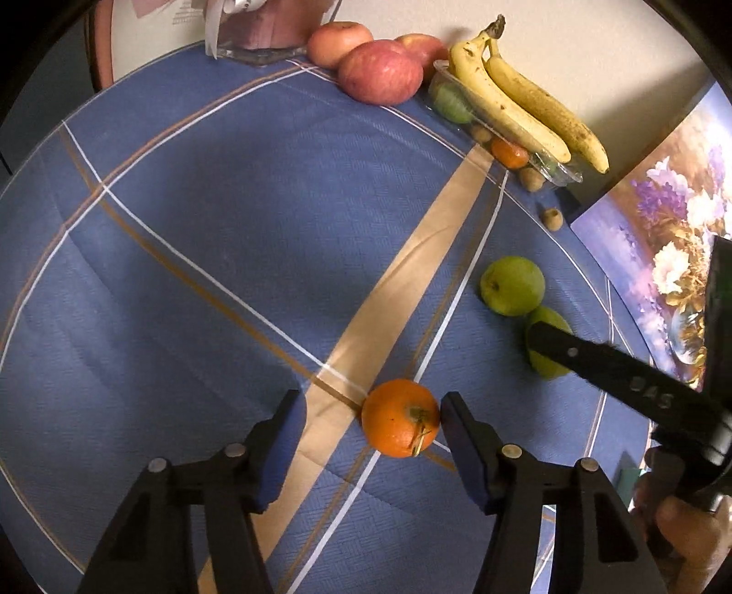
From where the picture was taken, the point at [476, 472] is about 0.070 m away.
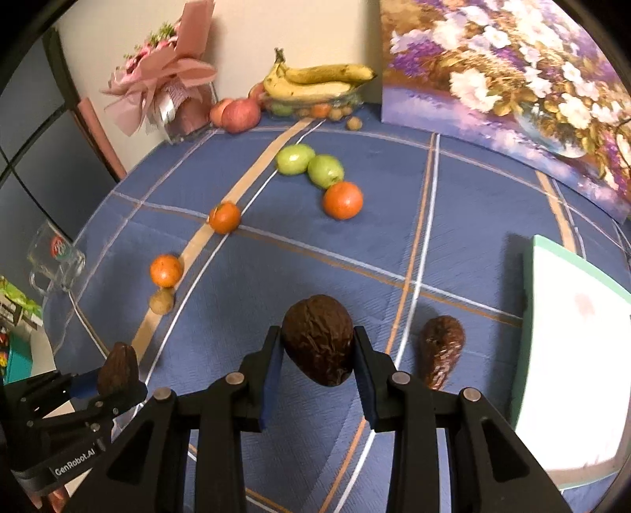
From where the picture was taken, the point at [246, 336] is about 0.193 m away.
